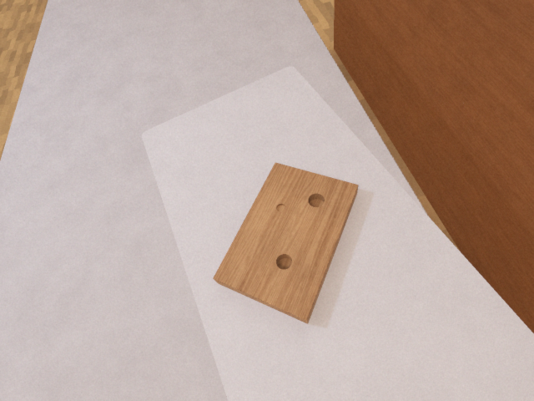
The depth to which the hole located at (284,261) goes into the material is 0.014 m.
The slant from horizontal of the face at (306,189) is 0 degrees.
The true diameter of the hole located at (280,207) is 0.013 m.
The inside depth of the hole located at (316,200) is 0.014 m.
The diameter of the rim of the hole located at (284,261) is 0.020 m.
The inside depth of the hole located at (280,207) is 0.004 m.
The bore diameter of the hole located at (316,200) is 0.022 m.
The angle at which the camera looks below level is 57 degrees.
